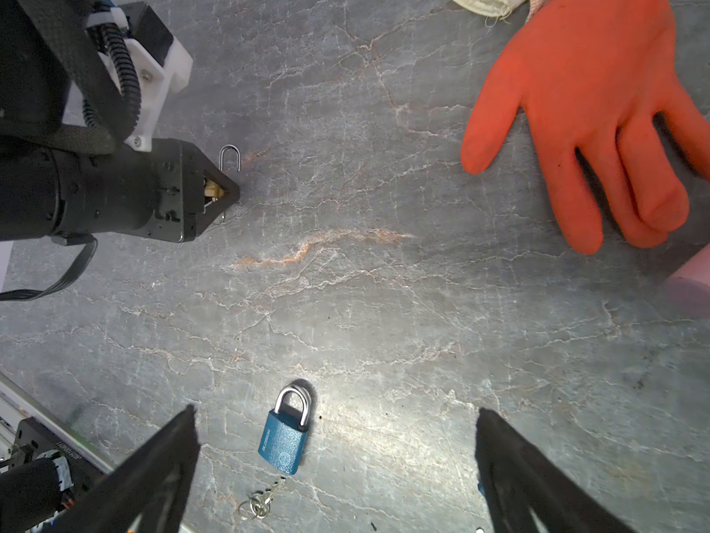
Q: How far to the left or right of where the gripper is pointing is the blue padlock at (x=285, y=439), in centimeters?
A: left: 3.9 centimeters
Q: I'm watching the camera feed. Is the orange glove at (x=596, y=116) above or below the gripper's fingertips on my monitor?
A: above
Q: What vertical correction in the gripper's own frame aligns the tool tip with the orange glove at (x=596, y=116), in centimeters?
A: up: 7.7 centimeters
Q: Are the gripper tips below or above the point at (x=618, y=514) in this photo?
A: above
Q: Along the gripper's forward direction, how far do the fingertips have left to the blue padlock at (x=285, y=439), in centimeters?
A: 9.6 centimeters
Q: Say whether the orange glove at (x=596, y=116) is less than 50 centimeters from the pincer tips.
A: yes
